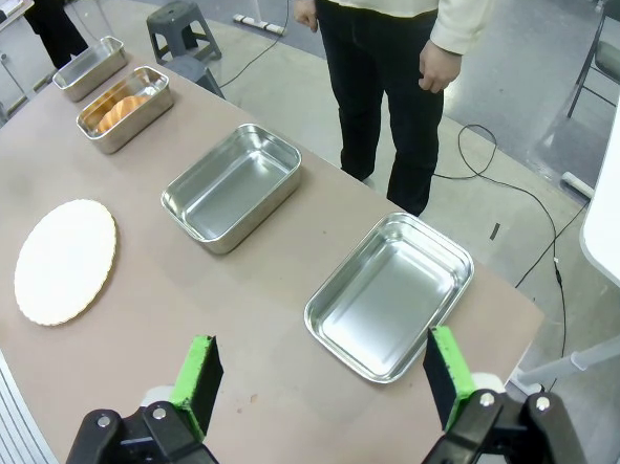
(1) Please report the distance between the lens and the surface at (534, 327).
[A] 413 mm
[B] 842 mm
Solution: A
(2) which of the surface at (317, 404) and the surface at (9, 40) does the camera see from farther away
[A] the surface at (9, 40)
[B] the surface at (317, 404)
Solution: A
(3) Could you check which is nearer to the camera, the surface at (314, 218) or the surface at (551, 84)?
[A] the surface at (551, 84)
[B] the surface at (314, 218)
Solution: B
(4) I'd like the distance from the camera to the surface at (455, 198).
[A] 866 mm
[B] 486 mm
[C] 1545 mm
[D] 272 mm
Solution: C
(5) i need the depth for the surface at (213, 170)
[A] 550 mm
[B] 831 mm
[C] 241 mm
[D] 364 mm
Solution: A
